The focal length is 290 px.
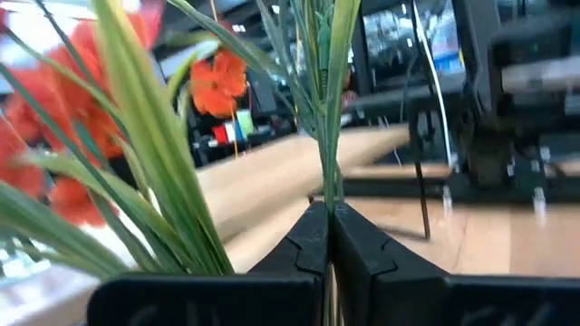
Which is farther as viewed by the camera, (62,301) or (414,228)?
(414,228)

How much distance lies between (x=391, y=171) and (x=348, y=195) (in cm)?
10.4

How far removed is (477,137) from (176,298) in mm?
464

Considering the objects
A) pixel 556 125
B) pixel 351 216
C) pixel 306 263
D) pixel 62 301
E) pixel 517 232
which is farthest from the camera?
pixel 517 232

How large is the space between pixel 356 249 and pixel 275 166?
0.738 ft

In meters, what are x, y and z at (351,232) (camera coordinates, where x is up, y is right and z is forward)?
(-0.018, 0.016, 0.079)

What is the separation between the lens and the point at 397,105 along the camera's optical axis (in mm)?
798

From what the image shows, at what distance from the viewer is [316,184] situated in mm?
234

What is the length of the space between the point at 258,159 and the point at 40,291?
0.226 metres

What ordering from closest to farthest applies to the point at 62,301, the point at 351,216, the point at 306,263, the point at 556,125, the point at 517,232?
the point at 306,263, the point at 351,216, the point at 62,301, the point at 556,125, the point at 517,232

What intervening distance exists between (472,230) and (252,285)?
1.335 ft

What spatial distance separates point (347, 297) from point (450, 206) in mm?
412

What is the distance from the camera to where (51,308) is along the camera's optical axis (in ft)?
0.419

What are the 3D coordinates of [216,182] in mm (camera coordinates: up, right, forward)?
(-16, -74, 284)

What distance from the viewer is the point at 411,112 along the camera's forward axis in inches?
30.47

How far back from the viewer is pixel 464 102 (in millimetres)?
414

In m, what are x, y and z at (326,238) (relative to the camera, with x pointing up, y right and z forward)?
(-0.019, 0.009, 0.078)

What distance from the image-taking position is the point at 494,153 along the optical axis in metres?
0.404

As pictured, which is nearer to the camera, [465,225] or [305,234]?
[305,234]

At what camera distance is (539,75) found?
160 mm

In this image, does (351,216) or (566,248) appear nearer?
(351,216)

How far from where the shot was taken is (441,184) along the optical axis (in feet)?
1.521

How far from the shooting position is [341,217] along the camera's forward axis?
0.089m
